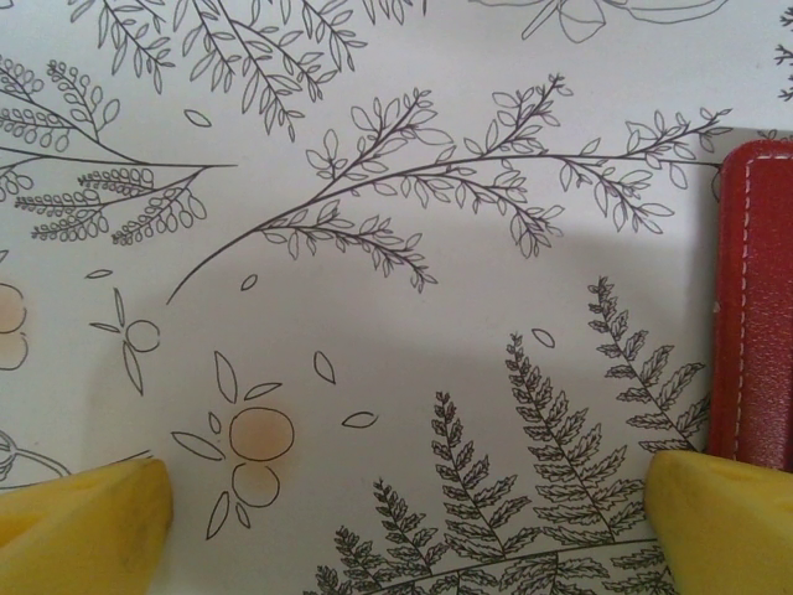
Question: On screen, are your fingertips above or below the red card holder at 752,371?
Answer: below

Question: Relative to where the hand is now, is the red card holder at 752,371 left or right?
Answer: right

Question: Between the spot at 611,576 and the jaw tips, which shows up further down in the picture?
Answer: the spot at 611,576

